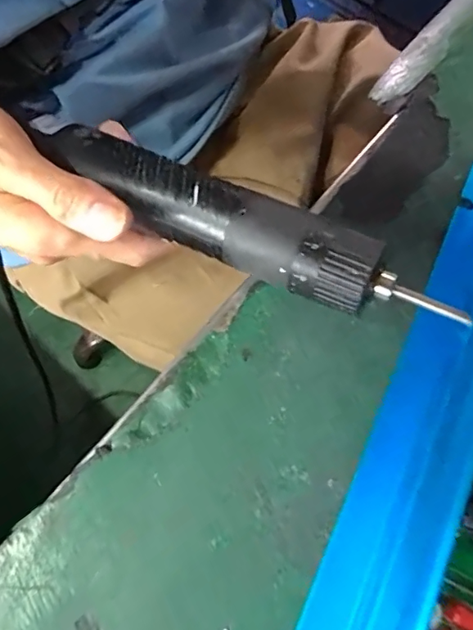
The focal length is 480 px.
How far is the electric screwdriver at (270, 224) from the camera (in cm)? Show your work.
Edge pixels: (42, 153), (469, 318)
True span parallel to the image plane: about 19.8 cm
Apparent span = sqrt((469 - 42)^2 + (318 - 153)^2) = 458 px
Depth = focal length * true span / apparent span = 480 * 19.8 / 458 = 20.8 cm
